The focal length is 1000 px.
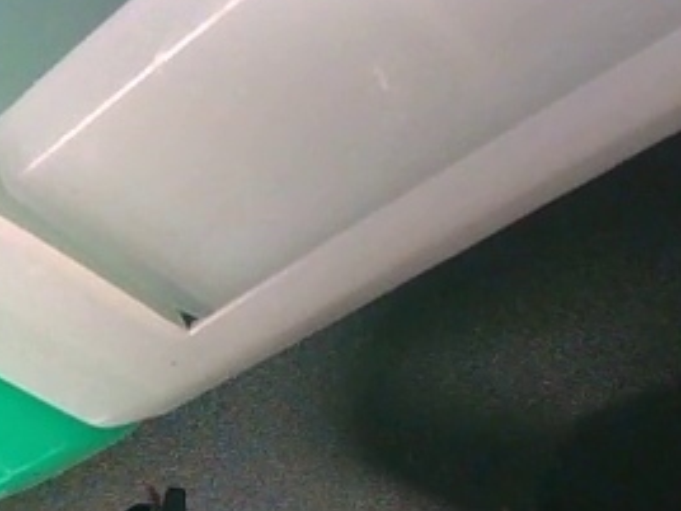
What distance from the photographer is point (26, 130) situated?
62 mm

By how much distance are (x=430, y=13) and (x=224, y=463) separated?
77 mm

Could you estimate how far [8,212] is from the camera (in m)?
0.065

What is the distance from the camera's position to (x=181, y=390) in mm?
76

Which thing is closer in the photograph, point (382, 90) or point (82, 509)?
point (382, 90)

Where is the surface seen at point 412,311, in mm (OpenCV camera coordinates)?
(7, 6, 103)

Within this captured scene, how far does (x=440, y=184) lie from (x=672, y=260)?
0.120 ft

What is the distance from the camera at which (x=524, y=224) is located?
0.315 ft

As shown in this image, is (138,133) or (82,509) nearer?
(138,133)

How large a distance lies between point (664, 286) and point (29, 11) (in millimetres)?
59

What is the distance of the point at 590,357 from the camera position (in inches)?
3.70

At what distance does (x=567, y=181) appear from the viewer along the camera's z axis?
0.060 m

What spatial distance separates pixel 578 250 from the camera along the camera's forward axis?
94 mm

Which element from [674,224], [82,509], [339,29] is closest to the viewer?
[339,29]

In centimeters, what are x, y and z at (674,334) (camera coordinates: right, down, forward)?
(3.0, 0.7, 9.0)

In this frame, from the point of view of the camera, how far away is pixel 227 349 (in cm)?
7.3
